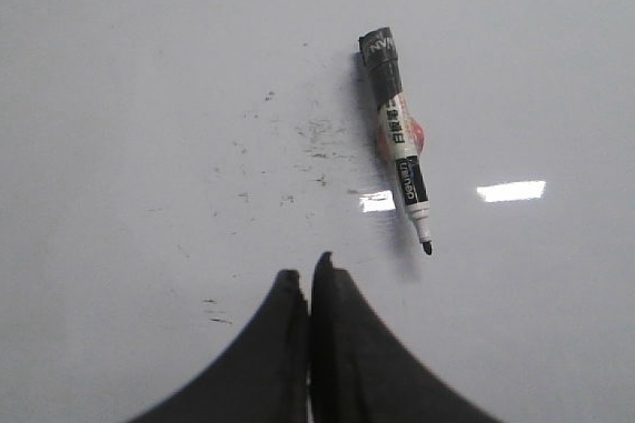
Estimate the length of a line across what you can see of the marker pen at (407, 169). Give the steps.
True size ≈ 14.0 cm
Edge pixels: (373, 31), (429, 255)
Size in the image = √((429 − 373)² + (255 − 31)²) = 231 px
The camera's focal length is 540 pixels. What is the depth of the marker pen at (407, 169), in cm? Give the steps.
Depth = focal length × true size ÷ size in the image = 540 × 14.0 ÷ 231 = 32.7 cm
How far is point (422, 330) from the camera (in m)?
0.336
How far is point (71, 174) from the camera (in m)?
0.358
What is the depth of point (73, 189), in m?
0.357
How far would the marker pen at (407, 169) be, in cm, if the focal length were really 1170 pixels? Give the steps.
Depth = focal length × true size ÷ size in the image = 1170 × 14.0 ÷ 231 = 70.9 cm
